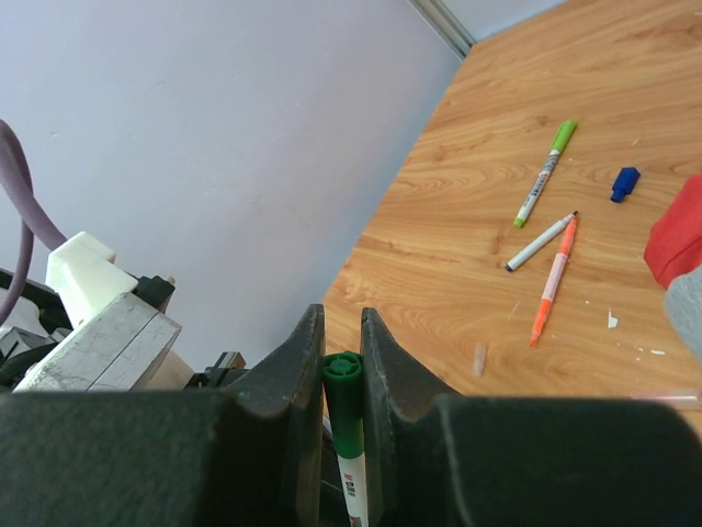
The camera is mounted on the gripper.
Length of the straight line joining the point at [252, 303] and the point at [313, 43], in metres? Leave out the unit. 0.472
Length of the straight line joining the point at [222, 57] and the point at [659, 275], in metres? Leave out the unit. 0.668
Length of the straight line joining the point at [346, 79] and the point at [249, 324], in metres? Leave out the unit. 0.479
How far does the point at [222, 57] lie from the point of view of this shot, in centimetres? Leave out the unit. 68.8
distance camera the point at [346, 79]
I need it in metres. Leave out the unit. 0.782
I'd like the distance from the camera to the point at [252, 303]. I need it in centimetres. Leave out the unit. 76.2
